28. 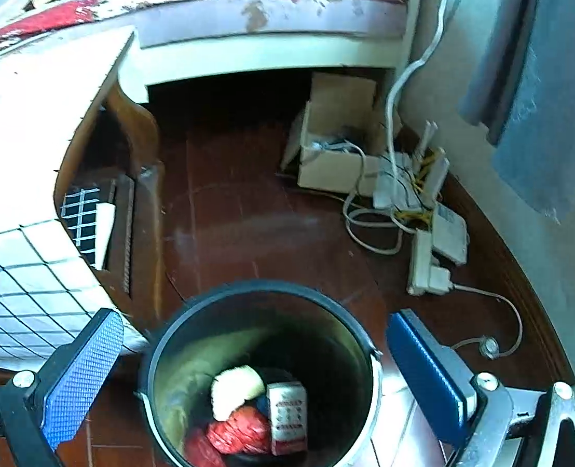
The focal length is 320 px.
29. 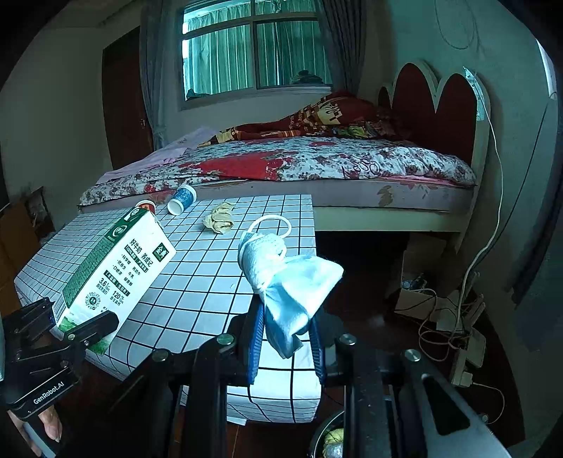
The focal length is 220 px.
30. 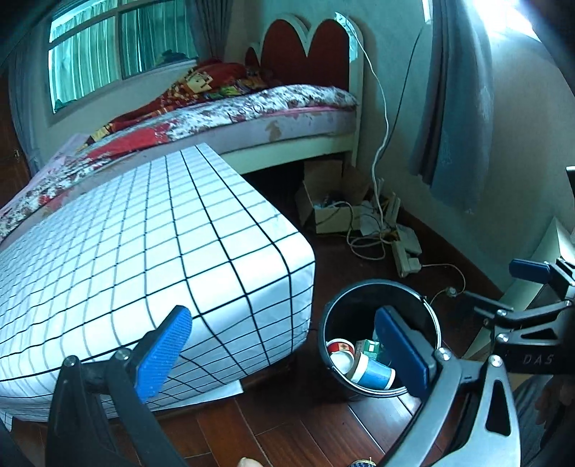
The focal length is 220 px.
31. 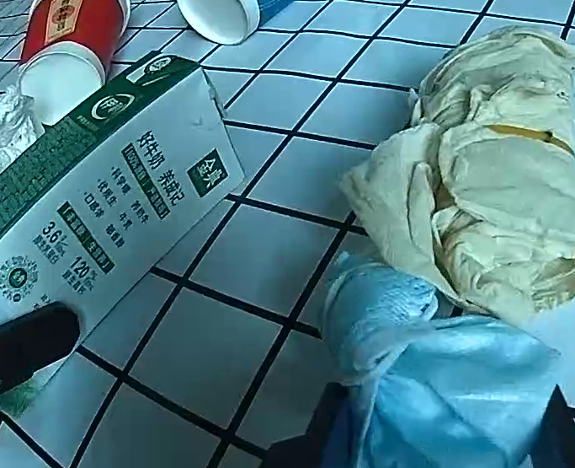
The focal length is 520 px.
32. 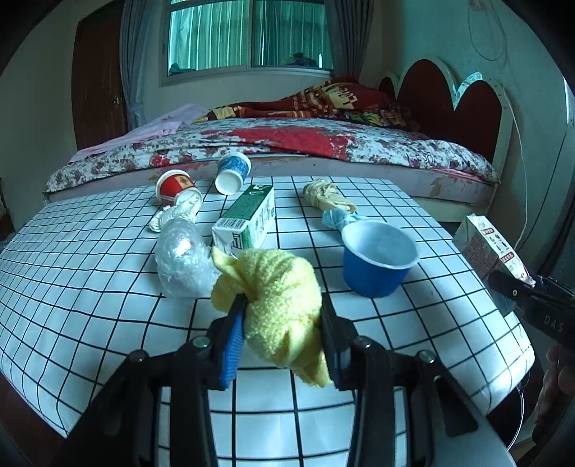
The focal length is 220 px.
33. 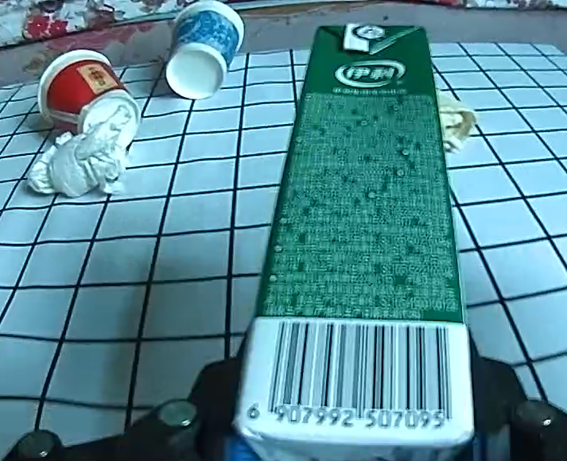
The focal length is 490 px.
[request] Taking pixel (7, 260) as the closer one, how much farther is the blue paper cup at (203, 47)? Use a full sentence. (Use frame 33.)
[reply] The depth of the blue paper cup at (203, 47) exceeds that of pixel (7, 260) by 10.5cm.
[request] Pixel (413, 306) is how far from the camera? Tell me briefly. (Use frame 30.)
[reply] The camera depth at pixel (413, 306) is 38.3cm.
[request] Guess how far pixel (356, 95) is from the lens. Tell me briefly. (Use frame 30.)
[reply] Looking through the camera, pixel (356, 95) is about 78.2cm away.
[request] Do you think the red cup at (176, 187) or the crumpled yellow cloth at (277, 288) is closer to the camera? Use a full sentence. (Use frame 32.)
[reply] Between the red cup at (176, 187) and the crumpled yellow cloth at (277, 288), the one closer to the camera is the crumpled yellow cloth.
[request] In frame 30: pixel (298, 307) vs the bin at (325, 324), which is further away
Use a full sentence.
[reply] Comparing the bin at (325, 324) and pixel (298, 307), the more distant object is the bin at (325, 324).
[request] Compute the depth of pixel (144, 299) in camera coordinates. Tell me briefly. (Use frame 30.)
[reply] From the lens, pixel (144, 299) is about 17.6cm away.
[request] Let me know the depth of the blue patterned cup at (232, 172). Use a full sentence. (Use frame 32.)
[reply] The blue patterned cup at (232, 172) is at a depth of 38.3cm.
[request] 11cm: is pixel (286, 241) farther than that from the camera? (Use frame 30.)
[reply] Yes.
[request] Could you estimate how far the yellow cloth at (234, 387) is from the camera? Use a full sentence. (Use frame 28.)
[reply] Seen from the camera, the yellow cloth at (234, 387) lies at a depth of 45.2cm.
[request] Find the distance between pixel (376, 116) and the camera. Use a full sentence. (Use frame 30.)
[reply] Relative to the camera, pixel (376, 116) sits at a depth of 78.6cm.
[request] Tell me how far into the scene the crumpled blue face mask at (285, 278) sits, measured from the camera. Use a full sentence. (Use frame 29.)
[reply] The crumpled blue face mask at (285, 278) appears at a camera distance of 10.2cm.
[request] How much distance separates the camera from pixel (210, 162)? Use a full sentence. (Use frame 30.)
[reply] From where the picture was taken, pixel (210, 162) is about 42.1cm away.
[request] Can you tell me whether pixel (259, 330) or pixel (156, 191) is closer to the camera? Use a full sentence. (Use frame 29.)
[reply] Of pixel (259, 330) and pixel (156, 191), the one in front from the camera's view is pixel (259, 330).
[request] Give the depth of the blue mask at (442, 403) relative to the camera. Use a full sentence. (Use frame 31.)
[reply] The blue mask at (442, 403) lies at roughly 9.3cm from the camera.
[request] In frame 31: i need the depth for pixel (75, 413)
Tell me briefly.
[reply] Pixel (75, 413) sits 15.6cm from the camera.
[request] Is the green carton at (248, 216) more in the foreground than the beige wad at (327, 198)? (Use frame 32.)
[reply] Yes.
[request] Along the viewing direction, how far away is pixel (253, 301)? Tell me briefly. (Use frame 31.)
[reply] In camera coordinates, pixel (253, 301) has a depth of 16.2cm.
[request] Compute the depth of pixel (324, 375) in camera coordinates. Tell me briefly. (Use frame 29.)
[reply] The estimated depth of pixel (324, 375) from the camera is 6.4cm.
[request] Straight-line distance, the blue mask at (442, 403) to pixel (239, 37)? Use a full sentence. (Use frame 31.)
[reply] The 3D distance between the blue mask at (442, 403) and pixel (239, 37) comes to 23.7cm.
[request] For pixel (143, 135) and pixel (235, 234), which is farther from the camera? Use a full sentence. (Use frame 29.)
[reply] Of the pair pixel (143, 135) and pixel (235, 234), the one farther out is pixel (143, 135).
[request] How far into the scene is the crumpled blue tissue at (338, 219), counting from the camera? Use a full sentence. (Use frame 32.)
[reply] Along the camera's viewing axis, the crumpled blue tissue at (338, 219) is 29.1cm out.
